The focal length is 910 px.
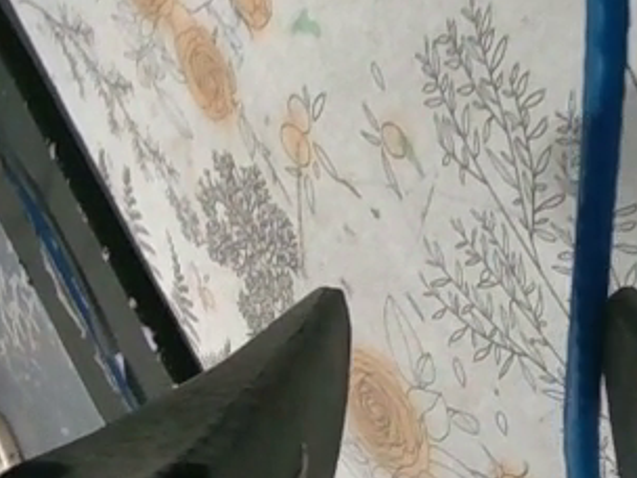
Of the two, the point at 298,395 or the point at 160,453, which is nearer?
the point at 160,453

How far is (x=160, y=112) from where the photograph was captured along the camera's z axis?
298mm

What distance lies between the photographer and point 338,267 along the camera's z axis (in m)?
0.242

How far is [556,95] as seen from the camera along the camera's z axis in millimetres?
156

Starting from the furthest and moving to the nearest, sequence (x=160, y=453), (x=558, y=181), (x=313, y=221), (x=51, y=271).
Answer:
(x=51, y=271)
(x=313, y=221)
(x=558, y=181)
(x=160, y=453)

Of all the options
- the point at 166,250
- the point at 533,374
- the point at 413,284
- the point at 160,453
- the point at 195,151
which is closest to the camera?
the point at 160,453

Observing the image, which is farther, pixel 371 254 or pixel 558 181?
pixel 371 254

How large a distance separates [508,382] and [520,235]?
40 millimetres

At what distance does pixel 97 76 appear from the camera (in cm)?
32.9

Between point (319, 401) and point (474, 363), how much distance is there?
0.301 ft

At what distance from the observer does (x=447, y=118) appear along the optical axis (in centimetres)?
18.3

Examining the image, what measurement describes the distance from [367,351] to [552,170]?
0.098 m

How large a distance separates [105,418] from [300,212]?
274 millimetres

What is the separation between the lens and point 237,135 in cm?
26.0

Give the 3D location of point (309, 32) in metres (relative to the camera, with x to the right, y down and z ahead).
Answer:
(-0.002, -0.048, 0.212)

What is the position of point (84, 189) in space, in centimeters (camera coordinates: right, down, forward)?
(-9.4, -2.1, 39.8)

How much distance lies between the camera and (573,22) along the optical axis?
14.6cm

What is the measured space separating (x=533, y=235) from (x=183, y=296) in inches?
7.50

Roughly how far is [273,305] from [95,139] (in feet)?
0.373

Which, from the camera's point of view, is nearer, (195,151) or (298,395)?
(298,395)

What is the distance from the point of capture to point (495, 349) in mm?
199

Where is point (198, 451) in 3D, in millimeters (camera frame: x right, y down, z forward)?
(-10, 19, 84)

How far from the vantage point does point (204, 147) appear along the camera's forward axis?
0.282 meters
